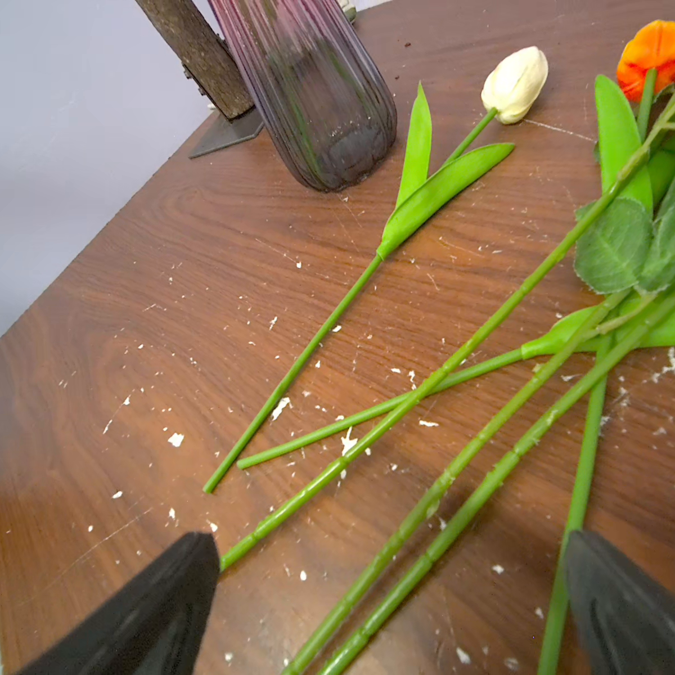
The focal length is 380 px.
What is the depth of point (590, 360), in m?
0.17
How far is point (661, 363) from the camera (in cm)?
15.2
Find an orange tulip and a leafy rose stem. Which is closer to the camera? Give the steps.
Orange tulip: at (658, 48), depth ≈ 19.9 cm
Leafy rose stem: at (538, 432), depth ≈ 15.0 cm
Compare the depths: 15.0 < 19.9
Answer: leafy rose stem
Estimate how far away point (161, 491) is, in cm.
23.7
